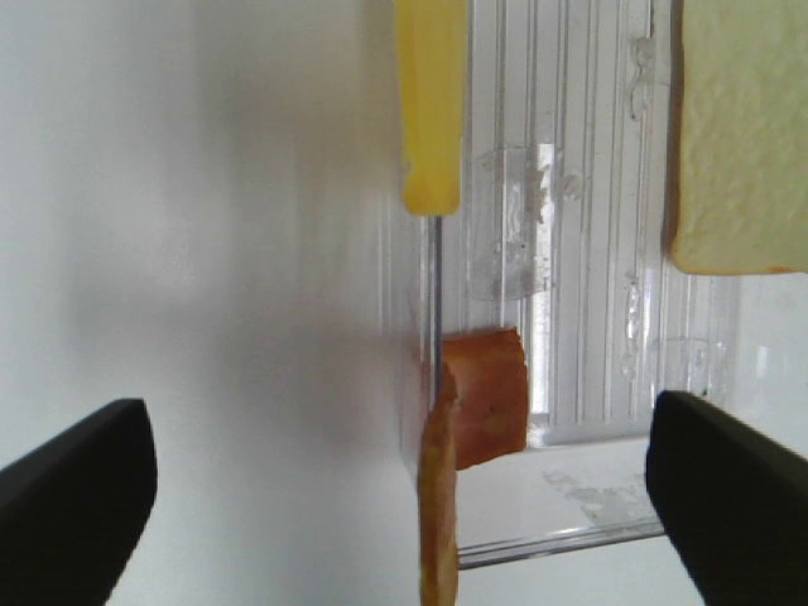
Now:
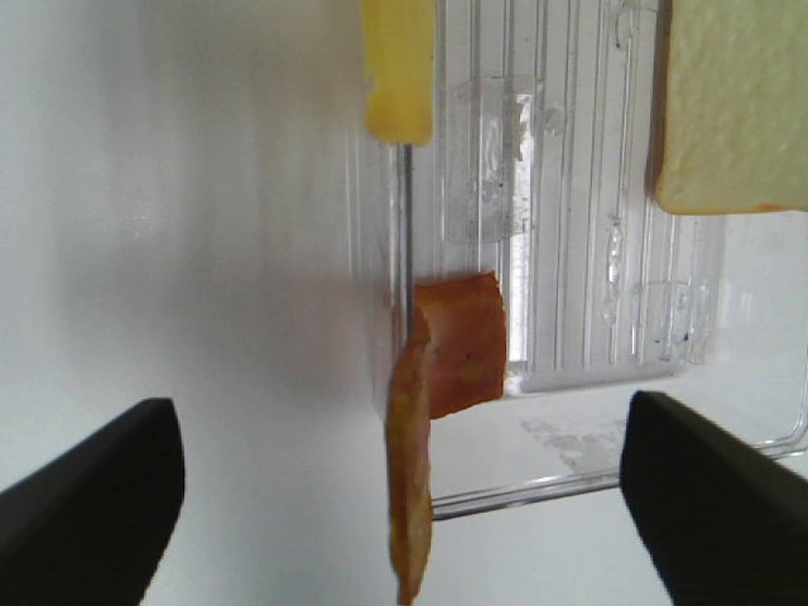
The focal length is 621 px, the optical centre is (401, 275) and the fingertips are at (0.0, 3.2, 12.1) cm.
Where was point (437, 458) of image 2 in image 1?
[462, 509]
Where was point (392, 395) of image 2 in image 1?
[424, 446]
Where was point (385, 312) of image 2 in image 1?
[414, 367]
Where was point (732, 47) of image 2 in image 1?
[741, 120]
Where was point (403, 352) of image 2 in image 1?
[432, 405]
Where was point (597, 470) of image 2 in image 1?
[617, 522]
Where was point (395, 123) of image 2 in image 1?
[429, 198]
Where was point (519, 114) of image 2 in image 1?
[540, 180]
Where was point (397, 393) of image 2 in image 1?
[428, 444]
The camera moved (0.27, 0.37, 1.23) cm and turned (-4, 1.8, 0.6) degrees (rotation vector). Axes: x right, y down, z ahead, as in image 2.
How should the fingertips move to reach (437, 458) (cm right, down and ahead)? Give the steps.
Match in image 1: (462, 509)
Lens distortion: small
Corrected for the turn = (462, 509) rotated by (4, -1.8, -0.6) degrees = (443, 460)
Parallax in x = 443 − 437 = 6 px, too small to triangulate
Depth by eye ≈ 21.1 cm
Right of the camera = (x − centre x) × depth ÷ focal length = (437 − 401) × 21.1 ÷ 621 = 1.2 cm
Down from the camera = (y − centre y) × depth ÷ focal length = (458 − 275) × 21.1 ÷ 621 = 6.2 cm
From the fingertips = (right, down, depth) − fingertips = (1.2, 6.2, 21.1) − (0.0, 3.2, 12.1) = (1.2, 3.0, 9.0) cm
Is that point where the fingertips would close? no
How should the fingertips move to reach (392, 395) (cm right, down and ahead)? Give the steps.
Match in image 1: (424, 446)
Lens distortion: small
Corrected for the turn = (424, 446) rotated by (4, -1.8, -0.6) degrees = (406, 400)
Parallax in x = 406 − 392 = 14 px
Pixels from centre = 406 − 401 = 5 px
Depth = (focal length × move right − pixels from centre × move ahead) ÷ parallax = (621 × 0.27 − 5 × 1.23) ÷ 14 = (167.67 − 6.15) ÷ 14 = 161.52 ÷ 14 = 11.5 cm
Right of the camera = (x − centre x) × depth ÷ focal length = (392 − 401) × 11.5 ÷ 621 = -0.2 cm
Down from the camera = (y − centre y) × depth ÷ focal length = (395 − 275) × 11.5 ÷ 621 = 2.2 cm
From the fingertips = (right, down, depth) − fingertips = (-0.2, 2.2, 11.5) − (0.0, 3.2, 12.1) = (-0.2, -1.0, -0.6) cm
Is that point where the fingertips would close? maybe
